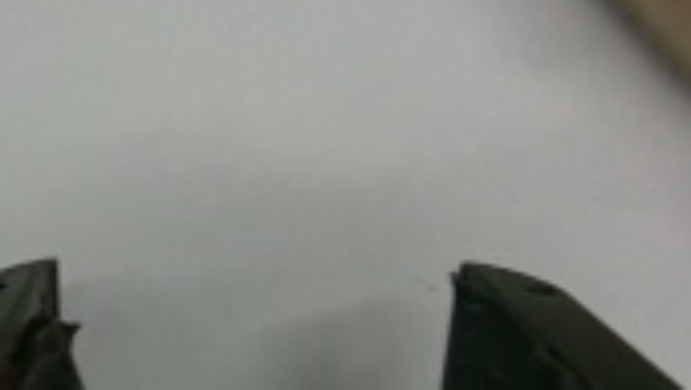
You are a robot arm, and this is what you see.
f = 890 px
Is it the spot at pixel [95, 213] or the spot at pixel [485, 22] that's closer to the camera?
The spot at pixel [95, 213].

Does the spot at pixel [632, 221] appear deeper in the image than the spot at pixel [392, 379]? True or false?
True.

In this image, is the spot at pixel [331, 164] over 11 centimetres away from the camera? True or false?
True.

Estimate depth: the spot at pixel [579, 205]. I need it in cm. Spell it out.
Eighteen centimetres.

I'm wondering how far the spot at pixel [95, 213] is from the spot at pixel [331, 164]. I need it in cm. Spell it out.
Five centimetres.

